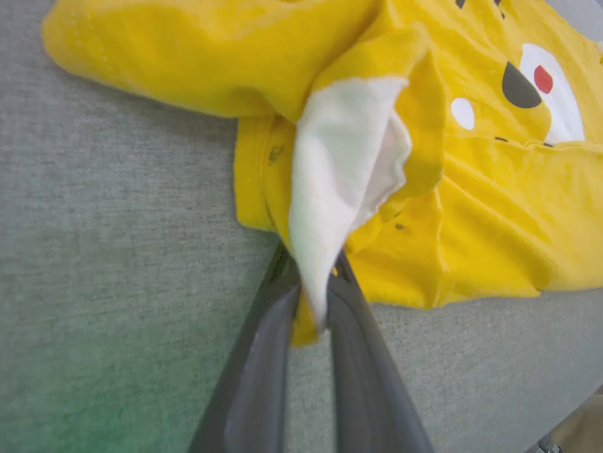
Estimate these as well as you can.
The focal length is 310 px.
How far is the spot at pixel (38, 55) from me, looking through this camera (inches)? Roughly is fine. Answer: 3 in
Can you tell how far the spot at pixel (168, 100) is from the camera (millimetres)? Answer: 88 mm
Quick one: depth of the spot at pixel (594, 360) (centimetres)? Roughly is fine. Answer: 19 cm
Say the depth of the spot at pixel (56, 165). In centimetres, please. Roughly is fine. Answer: 8 cm
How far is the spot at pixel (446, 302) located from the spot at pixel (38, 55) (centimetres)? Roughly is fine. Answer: 16 cm
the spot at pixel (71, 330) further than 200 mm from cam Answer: No
